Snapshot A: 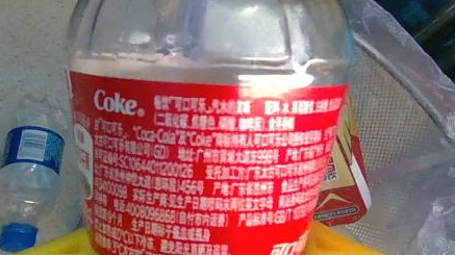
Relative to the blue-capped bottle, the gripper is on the right.
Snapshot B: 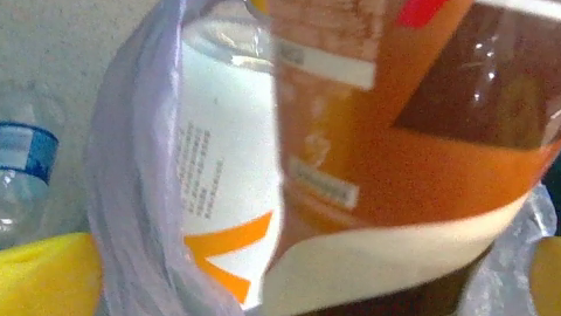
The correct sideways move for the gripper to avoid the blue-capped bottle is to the right.
